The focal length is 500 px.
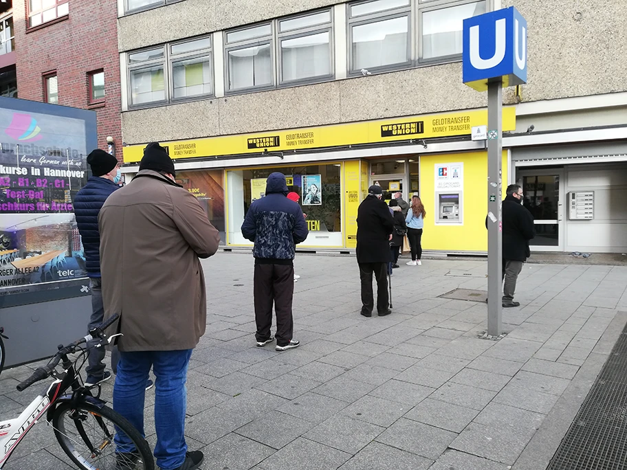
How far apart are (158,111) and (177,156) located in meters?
1.69

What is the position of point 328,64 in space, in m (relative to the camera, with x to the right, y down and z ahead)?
(0.43, -4.76, 13.99)

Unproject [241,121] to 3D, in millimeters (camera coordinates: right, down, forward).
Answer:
(-2190, -3447, 15250)

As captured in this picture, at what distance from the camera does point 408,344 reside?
18.0 ft

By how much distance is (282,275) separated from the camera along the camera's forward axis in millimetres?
5375

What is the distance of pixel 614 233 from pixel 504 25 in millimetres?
9078

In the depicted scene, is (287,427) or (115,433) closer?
(115,433)

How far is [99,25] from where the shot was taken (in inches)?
696

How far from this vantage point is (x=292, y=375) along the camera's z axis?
459 cm

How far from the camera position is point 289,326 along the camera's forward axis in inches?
212

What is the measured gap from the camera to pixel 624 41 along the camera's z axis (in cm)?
1059

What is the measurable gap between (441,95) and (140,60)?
10564 mm

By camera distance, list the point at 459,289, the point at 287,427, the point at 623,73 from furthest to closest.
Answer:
the point at 623,73, the point at 459,289, the point at 287,427

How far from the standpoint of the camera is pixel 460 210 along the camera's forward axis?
1256 cm

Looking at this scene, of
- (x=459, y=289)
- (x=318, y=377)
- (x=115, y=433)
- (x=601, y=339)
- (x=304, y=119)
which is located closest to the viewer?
(x=115, y=433)

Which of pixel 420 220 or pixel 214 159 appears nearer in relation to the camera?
pixel 420 220

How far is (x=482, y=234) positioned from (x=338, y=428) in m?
9.84

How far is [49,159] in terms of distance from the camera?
5.21 metres

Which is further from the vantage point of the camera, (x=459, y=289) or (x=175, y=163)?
(x=175, y=163)

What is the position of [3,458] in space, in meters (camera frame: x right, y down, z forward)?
(-1.58, 1.14, 2.55)

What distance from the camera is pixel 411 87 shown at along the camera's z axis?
12.7 meters

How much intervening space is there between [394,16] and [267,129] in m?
4.70

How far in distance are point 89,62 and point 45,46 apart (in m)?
2.68
